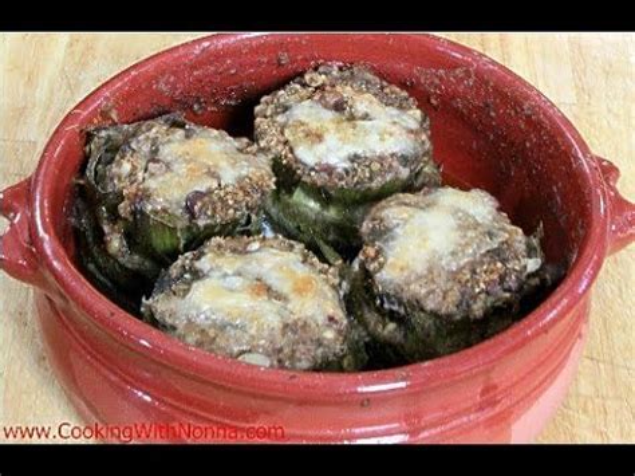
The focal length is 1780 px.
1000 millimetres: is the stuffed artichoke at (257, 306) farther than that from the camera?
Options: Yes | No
No
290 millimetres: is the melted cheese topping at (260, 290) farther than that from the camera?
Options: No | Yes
Yes
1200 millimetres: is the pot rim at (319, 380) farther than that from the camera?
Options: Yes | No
No
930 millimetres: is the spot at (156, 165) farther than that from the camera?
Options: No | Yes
No
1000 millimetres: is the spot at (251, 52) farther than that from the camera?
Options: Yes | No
No
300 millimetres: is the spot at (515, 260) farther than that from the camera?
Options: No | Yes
Yes
